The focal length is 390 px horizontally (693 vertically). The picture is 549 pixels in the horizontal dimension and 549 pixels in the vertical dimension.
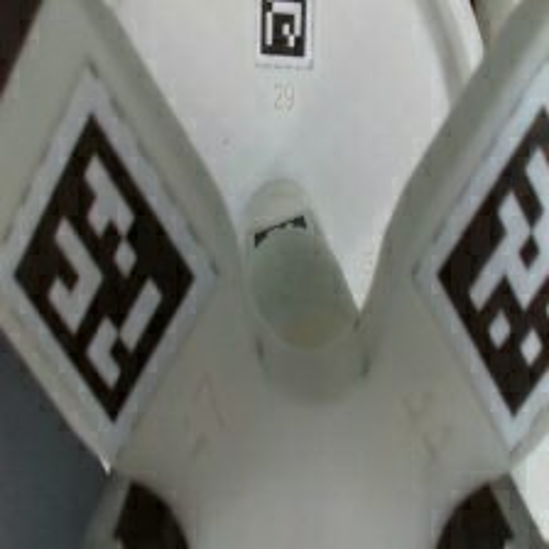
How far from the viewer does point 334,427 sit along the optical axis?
65 mm

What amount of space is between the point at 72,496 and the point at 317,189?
0.156m

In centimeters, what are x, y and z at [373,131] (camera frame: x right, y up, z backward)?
(4.4, 3.6, -18.0)

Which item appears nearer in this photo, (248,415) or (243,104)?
(248,415)

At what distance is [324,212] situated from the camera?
0.606 feet

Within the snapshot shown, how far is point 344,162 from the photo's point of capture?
0.182m

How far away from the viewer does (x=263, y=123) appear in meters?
0.176

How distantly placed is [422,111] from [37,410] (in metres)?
0.205

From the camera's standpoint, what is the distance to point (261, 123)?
0.576 feet

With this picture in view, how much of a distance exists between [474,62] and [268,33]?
3.49 inches

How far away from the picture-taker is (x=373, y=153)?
0.596 feet

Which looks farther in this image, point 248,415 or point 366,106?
point 366,106

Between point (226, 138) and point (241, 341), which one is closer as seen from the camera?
point (241, 341)

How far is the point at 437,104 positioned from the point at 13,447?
22.9 centimetres

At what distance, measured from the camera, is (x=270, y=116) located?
0.175 meters

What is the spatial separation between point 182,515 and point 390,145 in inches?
5.71

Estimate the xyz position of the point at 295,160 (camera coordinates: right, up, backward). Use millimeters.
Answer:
(8, 29, -180)

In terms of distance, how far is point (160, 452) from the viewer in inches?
2.53

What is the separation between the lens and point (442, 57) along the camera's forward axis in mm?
174

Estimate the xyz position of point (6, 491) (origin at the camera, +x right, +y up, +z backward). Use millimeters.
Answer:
(-142, -65, -201)

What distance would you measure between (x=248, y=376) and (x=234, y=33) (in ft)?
0.414
